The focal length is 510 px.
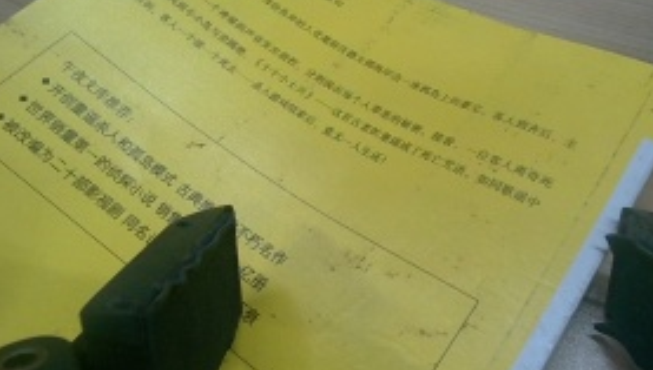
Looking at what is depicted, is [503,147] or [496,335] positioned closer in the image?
[496,335]

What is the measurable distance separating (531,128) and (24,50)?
128 mm

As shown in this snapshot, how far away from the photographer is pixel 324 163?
4.68 inches

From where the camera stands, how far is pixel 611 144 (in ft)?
0.338

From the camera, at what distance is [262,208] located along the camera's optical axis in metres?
0.111

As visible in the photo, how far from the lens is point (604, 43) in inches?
5.46

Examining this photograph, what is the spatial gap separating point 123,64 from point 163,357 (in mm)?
97

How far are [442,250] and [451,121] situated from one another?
34mm

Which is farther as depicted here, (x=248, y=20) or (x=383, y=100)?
(x=248, y=20)

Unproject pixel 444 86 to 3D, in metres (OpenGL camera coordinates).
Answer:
(0.029, 0.024, -0.125)

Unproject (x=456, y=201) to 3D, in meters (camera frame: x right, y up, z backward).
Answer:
(0.028, -0.004, -0.107)

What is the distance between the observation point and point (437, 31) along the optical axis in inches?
5.33

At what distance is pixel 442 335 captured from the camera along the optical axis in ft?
0.301

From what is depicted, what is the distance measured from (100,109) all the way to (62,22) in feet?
0.150

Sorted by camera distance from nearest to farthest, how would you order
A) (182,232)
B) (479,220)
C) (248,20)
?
(182,232) → (479,220) → (248,20)

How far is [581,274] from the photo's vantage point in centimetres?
8.8

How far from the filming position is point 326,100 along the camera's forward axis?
129mm

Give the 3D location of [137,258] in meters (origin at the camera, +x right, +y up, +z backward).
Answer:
(-0.026, -0.010, -0.074)

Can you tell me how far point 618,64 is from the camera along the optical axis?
11.4 cm

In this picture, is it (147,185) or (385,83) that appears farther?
(385,83)

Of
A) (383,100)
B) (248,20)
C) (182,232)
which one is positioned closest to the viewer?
(182,232)

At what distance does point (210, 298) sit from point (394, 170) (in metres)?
0.053

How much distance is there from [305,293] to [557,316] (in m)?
0.048
